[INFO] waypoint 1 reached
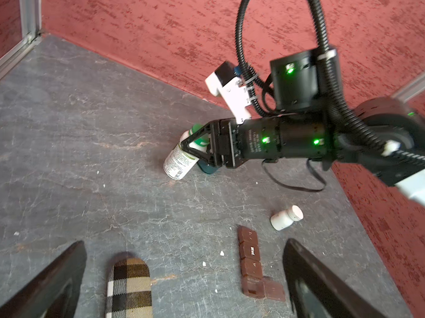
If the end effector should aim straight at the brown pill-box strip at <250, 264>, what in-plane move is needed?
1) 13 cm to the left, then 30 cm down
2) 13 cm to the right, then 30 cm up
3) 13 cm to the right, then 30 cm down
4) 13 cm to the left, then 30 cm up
3)
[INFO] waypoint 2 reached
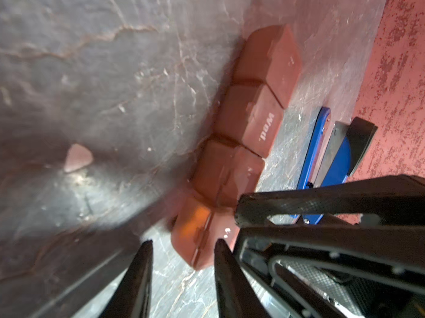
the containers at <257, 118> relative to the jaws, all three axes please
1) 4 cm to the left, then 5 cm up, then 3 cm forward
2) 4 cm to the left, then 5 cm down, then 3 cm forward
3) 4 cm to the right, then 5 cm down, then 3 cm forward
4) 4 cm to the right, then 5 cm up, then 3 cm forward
4)
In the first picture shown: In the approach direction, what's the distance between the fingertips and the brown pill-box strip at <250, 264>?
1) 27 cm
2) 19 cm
2)
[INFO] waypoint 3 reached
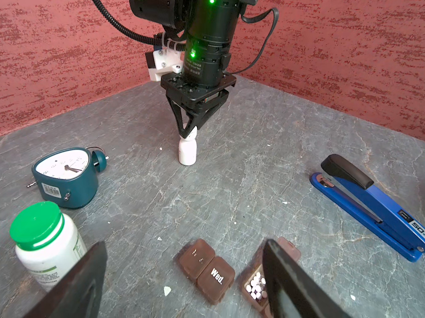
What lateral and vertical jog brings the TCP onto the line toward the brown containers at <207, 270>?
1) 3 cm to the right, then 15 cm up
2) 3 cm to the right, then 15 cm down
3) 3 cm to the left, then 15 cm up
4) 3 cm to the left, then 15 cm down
2)
